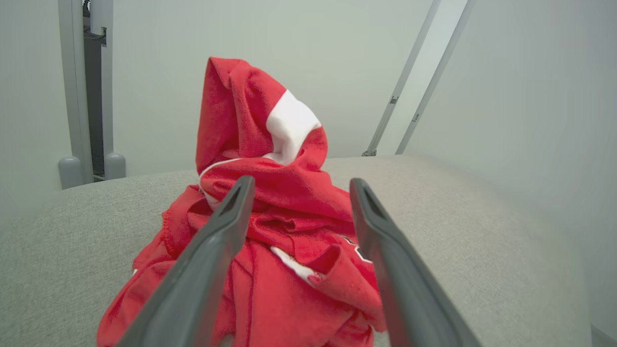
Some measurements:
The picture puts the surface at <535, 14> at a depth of 731 mm.
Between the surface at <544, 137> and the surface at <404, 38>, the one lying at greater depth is the surface at <404, 38>.
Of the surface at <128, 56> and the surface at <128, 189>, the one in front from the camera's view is the surface at <128, 189>.
